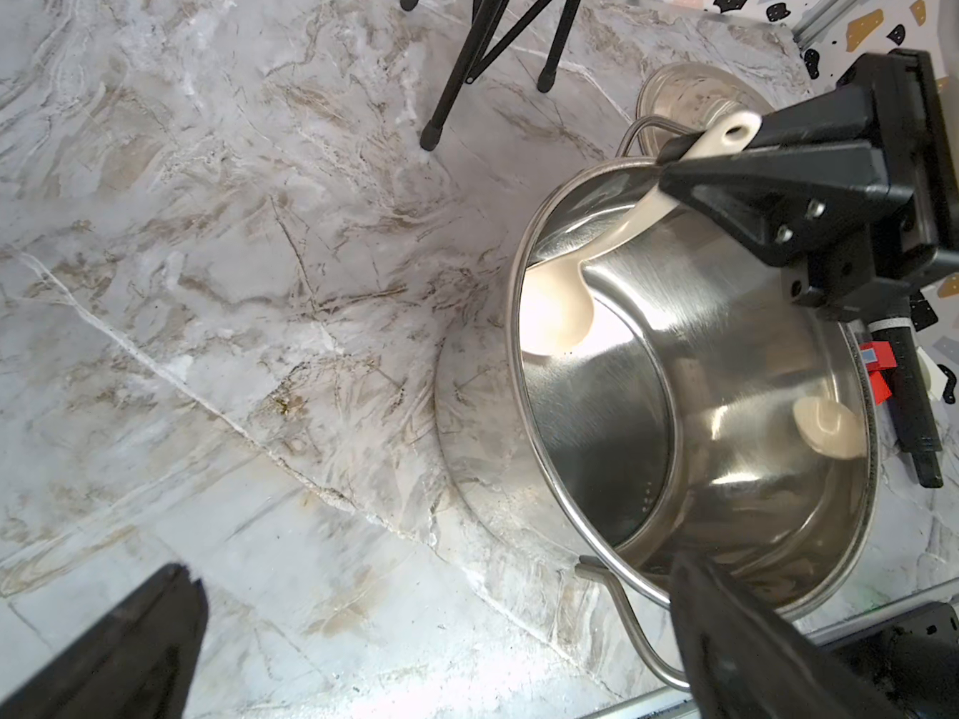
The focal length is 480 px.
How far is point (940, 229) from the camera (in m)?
0.185
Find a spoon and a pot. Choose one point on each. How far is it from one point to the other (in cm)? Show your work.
Spoon: at (553, 281), depth ≈ 34.1 cm
Pot: at (624, 447), depth ≈ 44.0 cm
Offset across the image ≈ 16.3 cm
Depth offset = 44.0 - 34.1 = 9.9 cm
Total distance = √(offset across the image² + depth offset²) = √(16.3² + 9.9²) = 19.1 cm
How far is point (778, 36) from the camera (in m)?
0.736
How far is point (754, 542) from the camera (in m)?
0.336
